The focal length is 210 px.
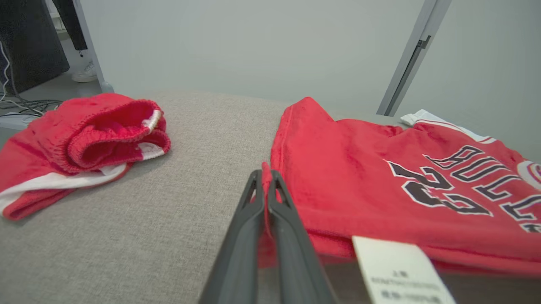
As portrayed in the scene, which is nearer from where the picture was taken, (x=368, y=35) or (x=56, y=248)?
(x=56, y=248)

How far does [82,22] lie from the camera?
1.994 ft

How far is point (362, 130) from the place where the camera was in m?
0.303

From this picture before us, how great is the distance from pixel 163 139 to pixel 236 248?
0.670ft

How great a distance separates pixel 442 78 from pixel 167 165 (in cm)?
78.7

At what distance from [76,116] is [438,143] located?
0.449m

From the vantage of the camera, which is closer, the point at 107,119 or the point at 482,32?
the point at 107,119

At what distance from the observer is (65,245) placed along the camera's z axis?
152 millimetres

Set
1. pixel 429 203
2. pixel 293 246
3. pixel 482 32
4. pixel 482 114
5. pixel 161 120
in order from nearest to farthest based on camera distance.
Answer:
pixel 293 246, pixel 429 203, pixel 161 120, pixel 482 32, pixel 482 114

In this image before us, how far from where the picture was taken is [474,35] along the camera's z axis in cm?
52.9

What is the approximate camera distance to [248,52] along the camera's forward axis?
0.620m

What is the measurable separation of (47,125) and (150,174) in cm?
11.8

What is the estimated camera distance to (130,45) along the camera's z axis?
0.639 metres

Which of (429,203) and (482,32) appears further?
(482,32)

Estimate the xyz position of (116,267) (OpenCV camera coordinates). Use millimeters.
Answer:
(-111, 77, 144)

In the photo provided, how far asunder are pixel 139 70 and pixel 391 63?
2.659 ft

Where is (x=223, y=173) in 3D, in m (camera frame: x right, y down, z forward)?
(-0.050, 0.012, 0.220)

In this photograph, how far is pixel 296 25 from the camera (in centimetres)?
56.6

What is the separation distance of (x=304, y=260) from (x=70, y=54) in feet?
6.750

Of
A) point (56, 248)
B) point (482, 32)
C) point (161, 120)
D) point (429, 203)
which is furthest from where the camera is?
point (482, 32)

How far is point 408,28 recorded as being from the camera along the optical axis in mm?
542

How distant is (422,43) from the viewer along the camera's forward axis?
0.567 m

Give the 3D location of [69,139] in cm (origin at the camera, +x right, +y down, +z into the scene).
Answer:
(-17.3, -1.9, 17.0)
